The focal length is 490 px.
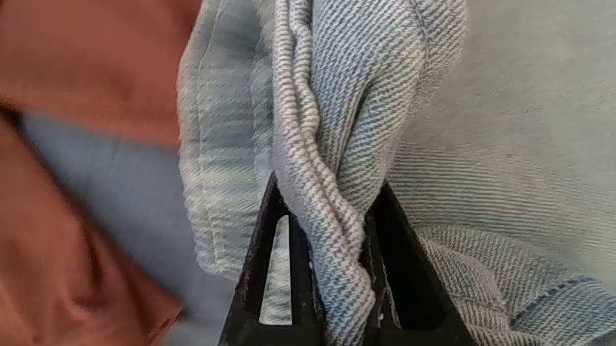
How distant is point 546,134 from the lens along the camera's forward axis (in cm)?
21.6

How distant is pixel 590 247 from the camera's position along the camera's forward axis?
0.704 feet

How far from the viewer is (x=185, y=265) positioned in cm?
26.3

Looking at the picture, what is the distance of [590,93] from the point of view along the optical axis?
0.711ft

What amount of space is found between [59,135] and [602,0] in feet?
0.902

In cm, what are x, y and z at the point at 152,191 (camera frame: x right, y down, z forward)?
(-8.6, 1.0, 26.2)

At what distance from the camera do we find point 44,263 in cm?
25.4

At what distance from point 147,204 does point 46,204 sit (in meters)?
0.056

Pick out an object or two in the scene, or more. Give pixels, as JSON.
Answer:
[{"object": "denim", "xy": [325, 156]}]

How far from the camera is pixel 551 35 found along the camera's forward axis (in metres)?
0.215

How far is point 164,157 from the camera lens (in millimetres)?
260

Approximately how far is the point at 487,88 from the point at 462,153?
0.031m

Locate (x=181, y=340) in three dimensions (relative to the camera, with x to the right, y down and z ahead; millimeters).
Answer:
(-73, 96, 271)

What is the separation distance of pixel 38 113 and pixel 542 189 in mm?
253

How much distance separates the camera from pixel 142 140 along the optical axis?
0.255 meters
